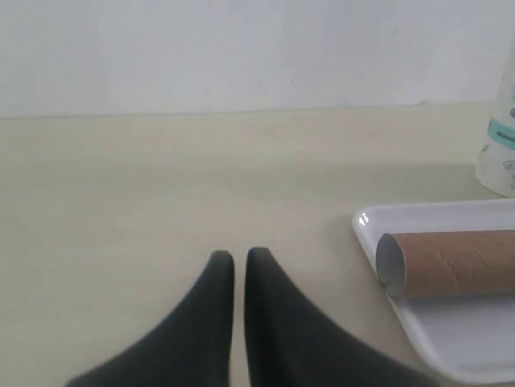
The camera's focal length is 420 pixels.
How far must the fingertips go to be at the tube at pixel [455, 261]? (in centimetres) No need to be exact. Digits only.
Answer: 24
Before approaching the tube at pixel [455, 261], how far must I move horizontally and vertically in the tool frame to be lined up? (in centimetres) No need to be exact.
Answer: 15 right and 8 down
